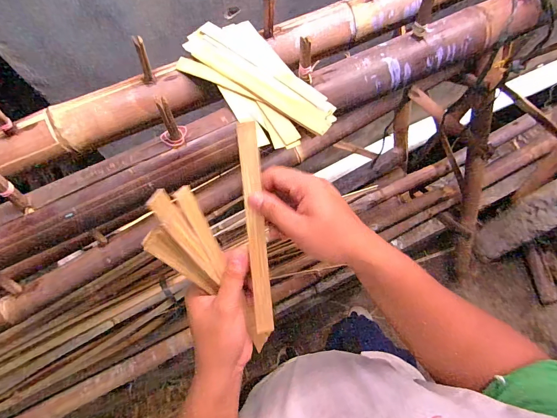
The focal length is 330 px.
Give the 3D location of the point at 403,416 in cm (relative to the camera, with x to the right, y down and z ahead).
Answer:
(9.8, 16.2, 25.6)

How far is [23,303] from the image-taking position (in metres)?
0.676

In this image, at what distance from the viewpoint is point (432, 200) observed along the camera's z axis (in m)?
1.237

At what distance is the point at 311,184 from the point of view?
32.4cm

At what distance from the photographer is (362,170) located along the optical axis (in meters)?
1.254

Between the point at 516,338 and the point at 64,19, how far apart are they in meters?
0.813

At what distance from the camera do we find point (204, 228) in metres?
0.332

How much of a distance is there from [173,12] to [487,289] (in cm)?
163.9

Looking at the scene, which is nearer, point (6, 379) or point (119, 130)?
point (119, 130)

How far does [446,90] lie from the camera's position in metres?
0.993

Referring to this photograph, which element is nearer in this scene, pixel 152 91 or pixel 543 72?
pixel 152 91

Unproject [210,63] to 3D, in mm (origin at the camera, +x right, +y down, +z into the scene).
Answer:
(-95, -201, 452)

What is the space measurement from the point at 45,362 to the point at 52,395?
0.099 metres

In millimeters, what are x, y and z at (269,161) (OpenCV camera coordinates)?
(-20, -109, 746)

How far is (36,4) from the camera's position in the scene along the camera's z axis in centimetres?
52.8

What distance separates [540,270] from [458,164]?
0.761 metres

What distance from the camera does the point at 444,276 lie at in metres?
1.535

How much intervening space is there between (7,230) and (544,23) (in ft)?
2.564

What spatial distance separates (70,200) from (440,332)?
452 mm

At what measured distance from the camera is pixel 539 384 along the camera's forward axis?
30.6cm

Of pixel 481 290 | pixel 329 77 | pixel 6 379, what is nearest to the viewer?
pixel 329 77

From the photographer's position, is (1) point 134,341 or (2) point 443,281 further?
(2) point 443,281

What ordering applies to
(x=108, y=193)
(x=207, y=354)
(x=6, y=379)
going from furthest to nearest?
(x=6, y=379)
(x=108, y=193)
(x=207, y=354)
